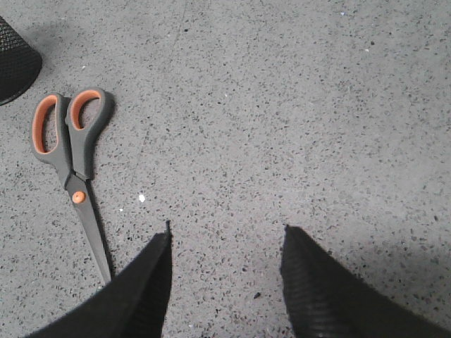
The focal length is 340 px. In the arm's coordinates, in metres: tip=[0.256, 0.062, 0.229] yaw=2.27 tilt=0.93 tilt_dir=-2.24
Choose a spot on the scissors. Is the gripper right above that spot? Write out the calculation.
Scissors: at (72, 151)
Going straight down, the gripper lands at: (279, 305)
Error right in the picture ~ -0.160 m
Error up in the picture ~ 0.130 m
Picture right, in the arm's axes = (cos(yaw), sin(yaw)) = (cos(2.27), sin(2.27)) = (-0.644, 0.765)
Picture up, in the arm's axes = (-sin(yaw), cos(yaw)) = (-0.765, -0.644)
Move = error right * picture right + error up * picture up = -0.160 * (-0.644, 0.765) + 0.130 * (-0.765, -0.644) = (0.004, -0.206) m
New position = tip + move = (0.256, 0.062) + (0.004, -0.206) = (0.260, -0.144) m
Distance to move = sqrt(0.004**2 + (-0.206)**2) = 0.206 m
Lined up (within 0.02 m)? 0.206 >= 0.02, so no
